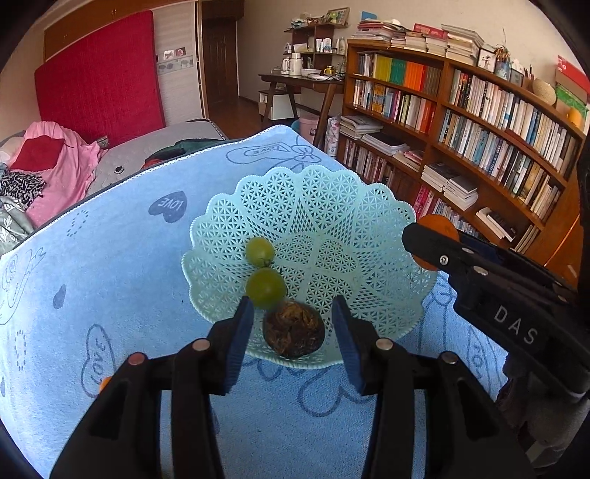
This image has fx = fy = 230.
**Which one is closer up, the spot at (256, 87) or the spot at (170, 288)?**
It's the spot at (170, 288).

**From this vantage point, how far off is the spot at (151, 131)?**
That's 2.18 meters.

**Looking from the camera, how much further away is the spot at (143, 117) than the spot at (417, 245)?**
The spot at (143, 117) sits 1.89 meters further back.

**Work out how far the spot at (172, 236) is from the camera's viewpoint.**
That's 0.25 meters.

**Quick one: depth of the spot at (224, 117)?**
Close to 3.07 meters.

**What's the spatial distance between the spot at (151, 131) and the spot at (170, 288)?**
approx 2.93 meters

